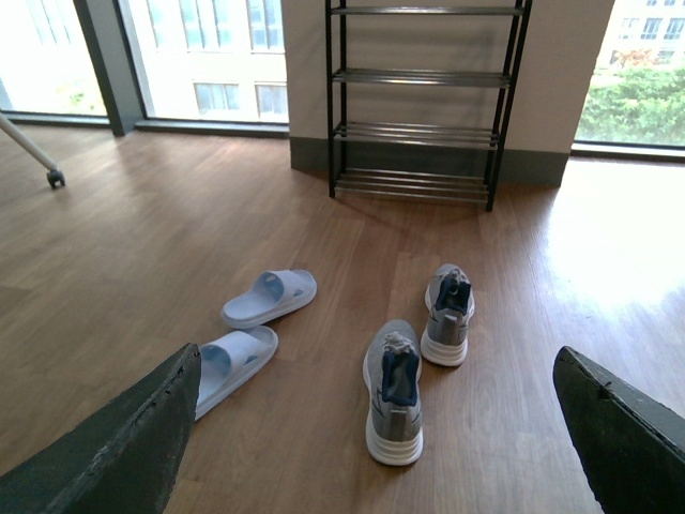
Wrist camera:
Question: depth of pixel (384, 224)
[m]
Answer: Around 1.20m.

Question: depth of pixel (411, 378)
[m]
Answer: Around 0.58m.

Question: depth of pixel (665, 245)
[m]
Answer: Around 1.12m.

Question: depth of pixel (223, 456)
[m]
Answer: Around 0.62m.

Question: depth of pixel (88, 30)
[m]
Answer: Around 1.76m.

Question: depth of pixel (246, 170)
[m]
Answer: Around 1.57m.

